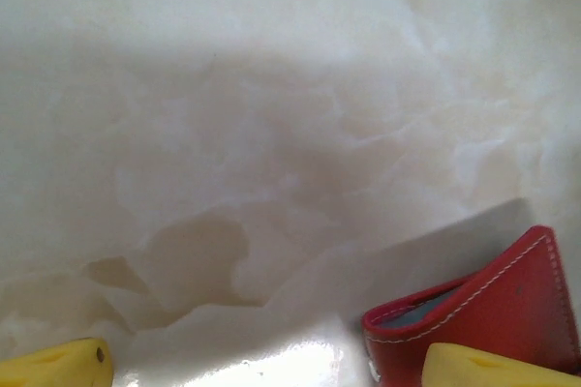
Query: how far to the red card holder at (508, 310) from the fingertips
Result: From the end effector fingertips to the red card holder at (508, 310) it is 7.4 cm.
